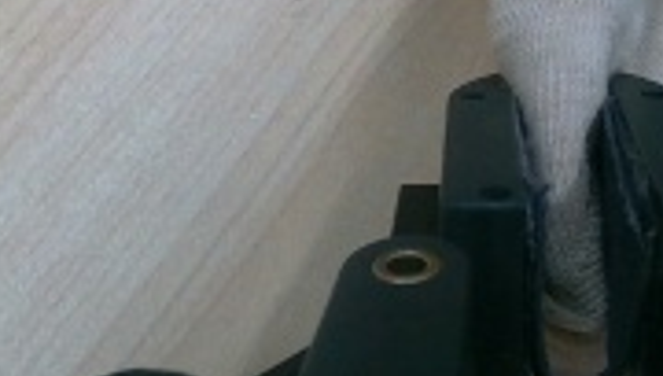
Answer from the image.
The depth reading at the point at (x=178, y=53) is 136 millimetres.
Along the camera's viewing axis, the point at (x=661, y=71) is 123 millimetres out.
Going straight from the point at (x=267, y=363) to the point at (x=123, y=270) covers 25 millimetres.
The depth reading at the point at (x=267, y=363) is 117 millimetres.
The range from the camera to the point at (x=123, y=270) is 123 millimetres.
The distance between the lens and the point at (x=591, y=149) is 98 millimetres.
